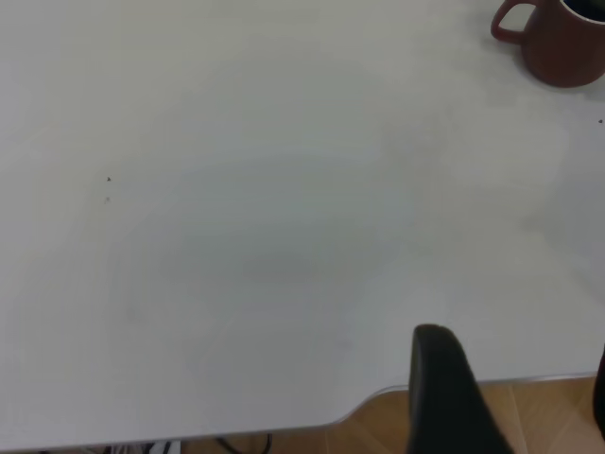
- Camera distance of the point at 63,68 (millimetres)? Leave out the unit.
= 591
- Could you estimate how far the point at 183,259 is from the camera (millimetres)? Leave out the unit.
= 506
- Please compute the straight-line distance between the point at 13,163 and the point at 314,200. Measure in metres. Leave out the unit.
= 0.282
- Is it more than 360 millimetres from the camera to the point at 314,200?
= Yes
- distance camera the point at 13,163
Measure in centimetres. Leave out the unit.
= 54.4
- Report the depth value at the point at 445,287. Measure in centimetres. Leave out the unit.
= 49.8
